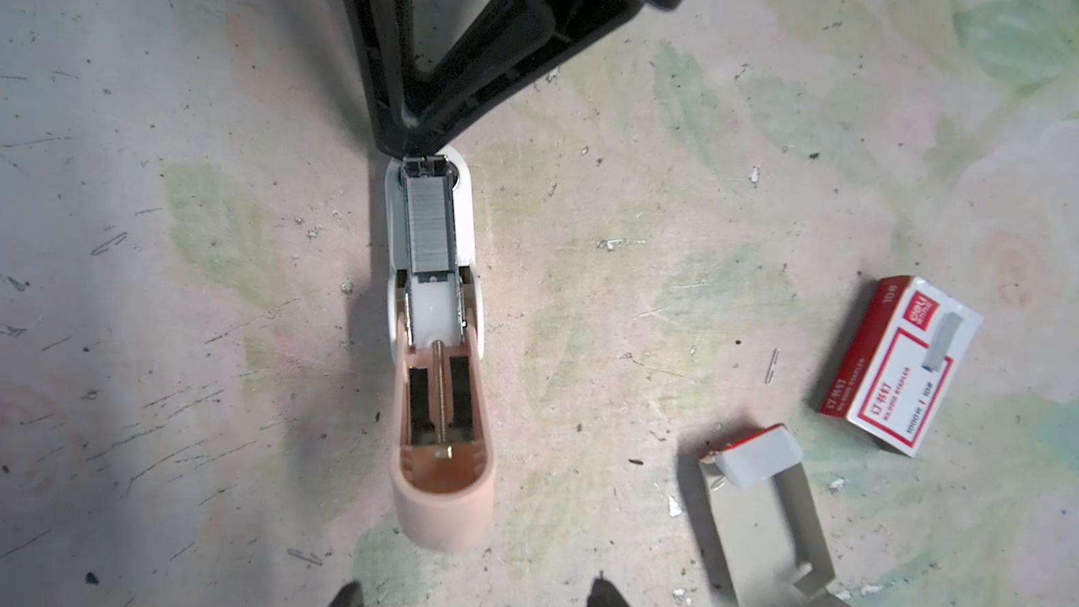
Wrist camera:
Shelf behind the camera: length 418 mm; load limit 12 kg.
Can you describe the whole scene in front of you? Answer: An opened pink and white stapler with a strip of staples inside lies on a worn, floral-patterned surface, with a black V-shaped part against its far end. To the right are a closed red and white box and an open, empty-looking box. Loose staples, scratches and small bits of debris are scattered around.
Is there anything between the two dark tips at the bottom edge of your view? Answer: No, the dark tips at the bottom edge have nothing between them.
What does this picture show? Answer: It shows an opened stapler and two small boxes on a scuffed surface with a faded leaf and flower pattern.
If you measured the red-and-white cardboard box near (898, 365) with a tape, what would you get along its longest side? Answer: 52 millimeters.
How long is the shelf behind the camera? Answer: 418 mm
